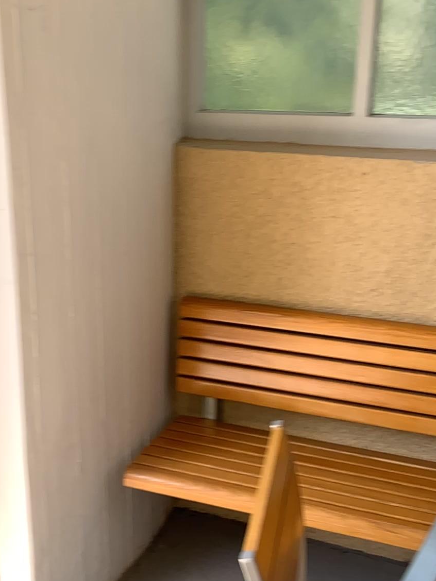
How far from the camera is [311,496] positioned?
7.08 feet

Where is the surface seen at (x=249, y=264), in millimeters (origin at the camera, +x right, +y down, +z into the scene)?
(94, -78, 2503)

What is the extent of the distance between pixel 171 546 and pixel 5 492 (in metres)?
0.68

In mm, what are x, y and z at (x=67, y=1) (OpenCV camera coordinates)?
(-341, -656, 1851)

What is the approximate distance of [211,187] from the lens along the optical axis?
2459 millimetres

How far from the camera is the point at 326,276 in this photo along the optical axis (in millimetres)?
2443

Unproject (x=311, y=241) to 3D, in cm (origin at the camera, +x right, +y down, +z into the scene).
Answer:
(27, -14, 242)

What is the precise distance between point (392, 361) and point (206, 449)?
59cm

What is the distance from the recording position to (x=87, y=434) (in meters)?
2.22

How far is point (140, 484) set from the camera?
228cm

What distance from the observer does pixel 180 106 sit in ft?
8.09

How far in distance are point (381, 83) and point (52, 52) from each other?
3.32 feet

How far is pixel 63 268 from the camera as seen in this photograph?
6.59 feet

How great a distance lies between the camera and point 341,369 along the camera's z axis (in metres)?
2.42

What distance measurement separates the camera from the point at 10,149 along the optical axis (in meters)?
1.81
